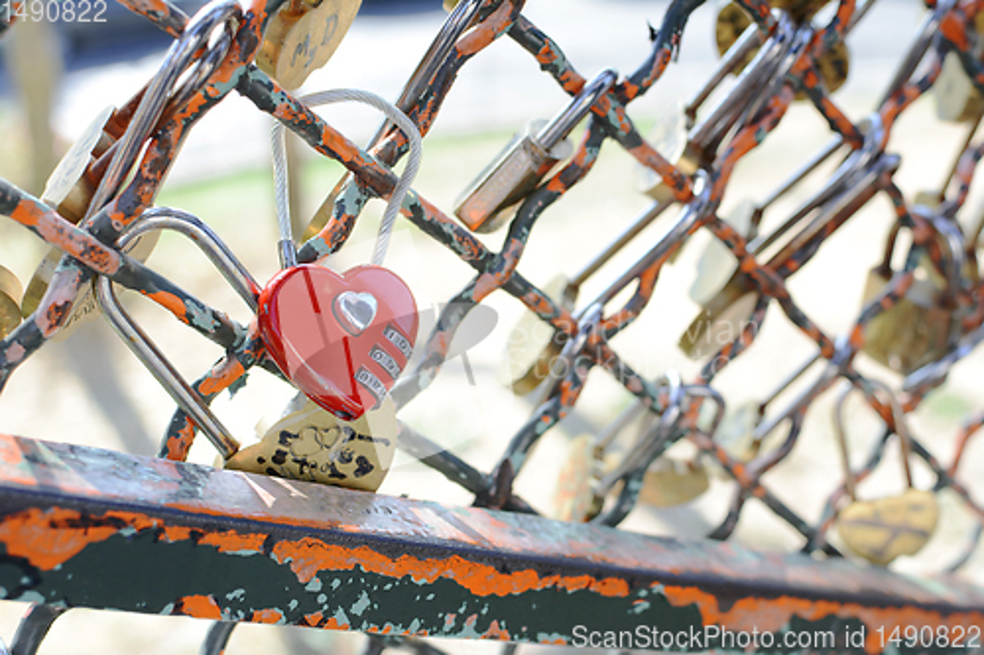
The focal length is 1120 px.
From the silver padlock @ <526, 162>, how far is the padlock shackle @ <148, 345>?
11 centimetres
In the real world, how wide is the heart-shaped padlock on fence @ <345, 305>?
4 centimetres
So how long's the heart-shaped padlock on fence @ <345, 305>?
8 centimetres
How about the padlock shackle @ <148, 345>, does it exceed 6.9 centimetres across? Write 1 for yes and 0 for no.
0
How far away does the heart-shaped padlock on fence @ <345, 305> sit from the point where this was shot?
27 centimetres
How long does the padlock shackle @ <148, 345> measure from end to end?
6 centimetres
